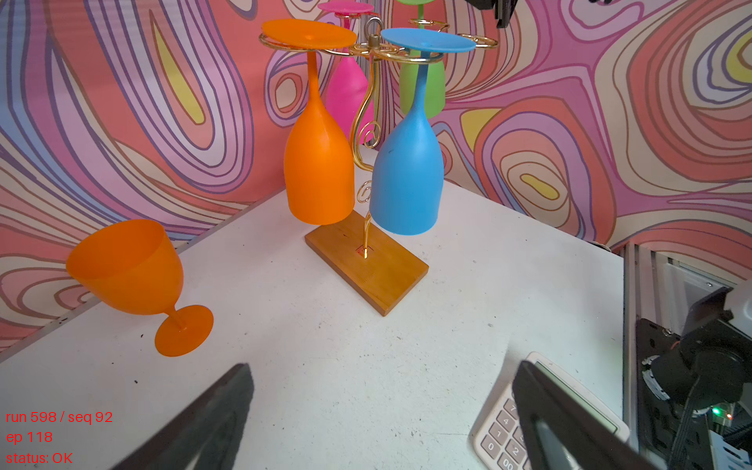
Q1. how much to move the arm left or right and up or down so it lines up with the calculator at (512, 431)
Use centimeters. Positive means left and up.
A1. [-16.2, -25.3]

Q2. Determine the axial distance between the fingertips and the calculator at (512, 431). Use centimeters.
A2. 11.7

